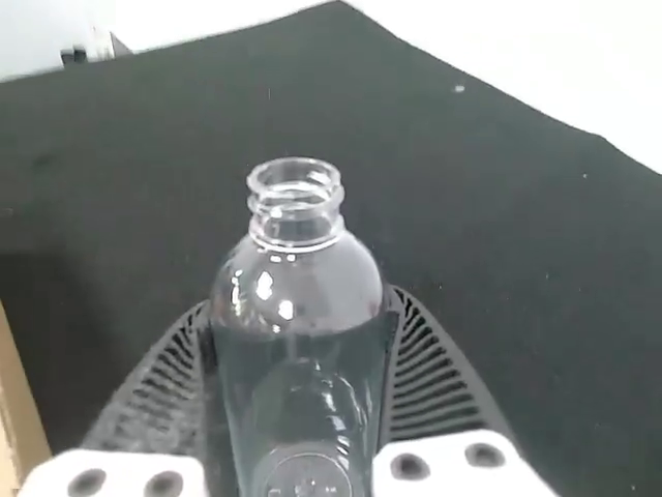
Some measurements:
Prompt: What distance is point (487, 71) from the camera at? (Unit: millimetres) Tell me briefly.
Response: Depth: 424 mm.

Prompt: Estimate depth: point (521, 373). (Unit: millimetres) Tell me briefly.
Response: Roughly 215 mm.

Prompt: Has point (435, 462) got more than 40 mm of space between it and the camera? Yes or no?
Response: yes

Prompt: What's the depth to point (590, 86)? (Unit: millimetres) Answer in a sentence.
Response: Its depth is about 377 mm.

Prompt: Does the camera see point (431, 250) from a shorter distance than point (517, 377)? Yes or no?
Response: no

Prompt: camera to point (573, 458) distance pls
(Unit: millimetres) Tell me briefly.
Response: Maybe 193 mm.

